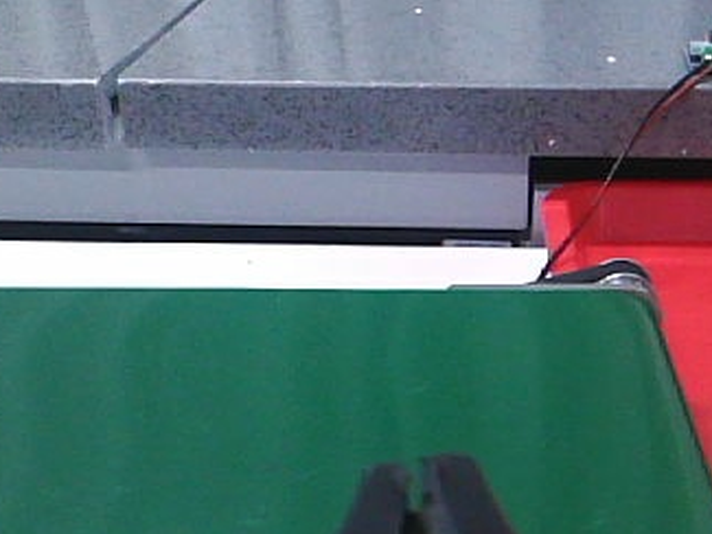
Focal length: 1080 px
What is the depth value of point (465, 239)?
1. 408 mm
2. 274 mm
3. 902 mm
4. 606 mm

4. 606 mm

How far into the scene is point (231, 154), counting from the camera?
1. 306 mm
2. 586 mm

2. 586 mm

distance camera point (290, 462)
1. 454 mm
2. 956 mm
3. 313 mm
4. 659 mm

3. 313 mm

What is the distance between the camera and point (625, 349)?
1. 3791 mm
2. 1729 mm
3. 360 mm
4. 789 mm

3. 360 mm

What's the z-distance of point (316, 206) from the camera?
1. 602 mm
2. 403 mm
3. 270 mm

1. 602 mm

